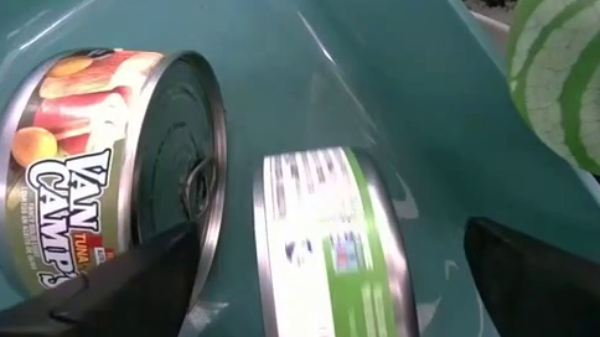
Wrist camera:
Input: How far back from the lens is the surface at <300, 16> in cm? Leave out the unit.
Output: 17.4
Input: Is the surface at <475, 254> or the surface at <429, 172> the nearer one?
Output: surface at <475, 254>
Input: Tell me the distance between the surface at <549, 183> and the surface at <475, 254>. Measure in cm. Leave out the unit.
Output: 2.9
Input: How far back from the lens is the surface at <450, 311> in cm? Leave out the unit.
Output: 16.4
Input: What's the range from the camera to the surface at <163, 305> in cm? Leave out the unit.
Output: 8.4
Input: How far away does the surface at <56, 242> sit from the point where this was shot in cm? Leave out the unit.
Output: 9.1
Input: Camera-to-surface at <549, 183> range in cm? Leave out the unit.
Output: 10.8
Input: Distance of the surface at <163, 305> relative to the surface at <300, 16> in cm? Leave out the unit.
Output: 13.3
